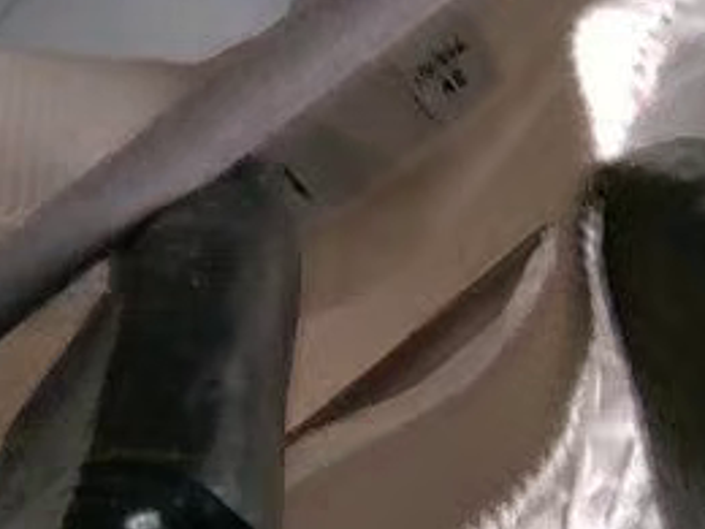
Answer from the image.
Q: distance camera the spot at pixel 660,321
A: 87 millimetres
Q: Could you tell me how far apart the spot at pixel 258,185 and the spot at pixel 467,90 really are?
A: 31 millimetres
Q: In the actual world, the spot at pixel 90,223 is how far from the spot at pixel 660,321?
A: 45 millimetres
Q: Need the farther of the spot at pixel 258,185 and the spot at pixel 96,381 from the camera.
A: The spot at pixel 258,185
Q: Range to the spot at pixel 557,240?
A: 109 millimetres
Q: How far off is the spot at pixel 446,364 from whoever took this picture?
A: 113 millimetres
